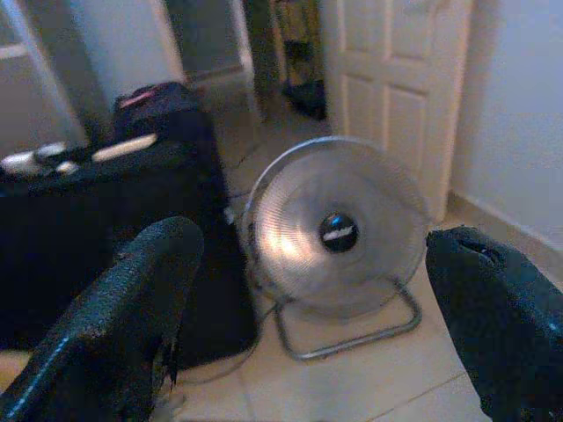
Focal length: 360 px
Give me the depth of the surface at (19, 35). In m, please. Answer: 0.77 metres.
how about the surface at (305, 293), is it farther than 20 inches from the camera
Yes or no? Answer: Yes.
